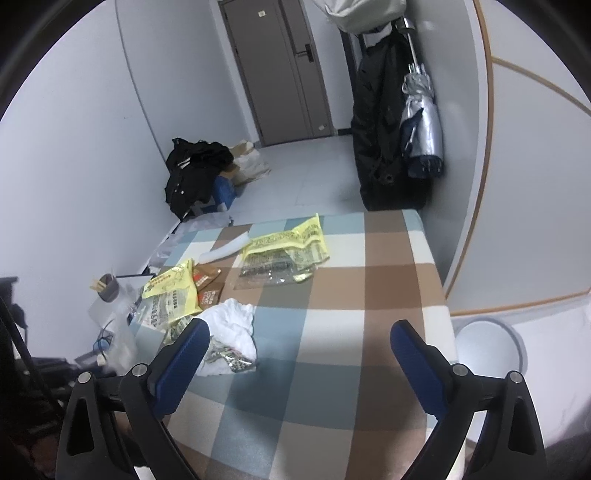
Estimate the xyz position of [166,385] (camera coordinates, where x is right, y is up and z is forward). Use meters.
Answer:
(-0.049, -0.047, 0.061)

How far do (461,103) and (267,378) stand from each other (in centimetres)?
43.8

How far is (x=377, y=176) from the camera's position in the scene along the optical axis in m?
0.445

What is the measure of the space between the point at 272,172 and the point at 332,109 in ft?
3.553

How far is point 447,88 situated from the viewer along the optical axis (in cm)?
23.7

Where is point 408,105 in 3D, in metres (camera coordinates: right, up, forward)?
(0.189, 0.266, 0.303)

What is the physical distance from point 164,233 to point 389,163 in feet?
4.125

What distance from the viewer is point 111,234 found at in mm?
821

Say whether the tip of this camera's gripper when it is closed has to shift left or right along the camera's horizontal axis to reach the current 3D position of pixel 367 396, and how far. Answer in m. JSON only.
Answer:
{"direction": "right", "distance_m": 0.057}

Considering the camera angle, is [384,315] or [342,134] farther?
[342,134]

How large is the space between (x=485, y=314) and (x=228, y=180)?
5.025ft

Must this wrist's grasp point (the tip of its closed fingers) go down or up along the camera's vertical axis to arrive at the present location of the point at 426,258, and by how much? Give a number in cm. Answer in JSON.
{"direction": "up", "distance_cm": 3.3}

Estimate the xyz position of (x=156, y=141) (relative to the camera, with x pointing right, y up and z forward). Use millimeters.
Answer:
(-890, 700, 1050)

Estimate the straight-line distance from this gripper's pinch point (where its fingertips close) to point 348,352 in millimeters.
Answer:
103

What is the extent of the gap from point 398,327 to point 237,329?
0.180 metres

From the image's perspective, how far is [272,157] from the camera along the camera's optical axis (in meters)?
2.042

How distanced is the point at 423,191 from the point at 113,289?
1083 mm

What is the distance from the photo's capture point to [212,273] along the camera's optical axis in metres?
0.327

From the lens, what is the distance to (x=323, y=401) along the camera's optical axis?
17.3 centimetres

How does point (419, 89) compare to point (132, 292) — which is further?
point (132, 292)

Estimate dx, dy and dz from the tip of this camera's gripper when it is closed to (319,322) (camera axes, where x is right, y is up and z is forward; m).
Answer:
(0.018, -0.035, 0.106)

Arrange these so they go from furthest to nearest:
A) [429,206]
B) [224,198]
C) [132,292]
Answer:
[224,198] → [132,292] → [429,206]

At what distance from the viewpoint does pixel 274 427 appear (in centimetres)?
16.2

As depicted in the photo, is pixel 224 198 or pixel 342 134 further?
pixel 342 134

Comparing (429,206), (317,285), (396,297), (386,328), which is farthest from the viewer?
(429,206)

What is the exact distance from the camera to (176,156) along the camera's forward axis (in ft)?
3.841

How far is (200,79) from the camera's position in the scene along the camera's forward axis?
1.349 meters
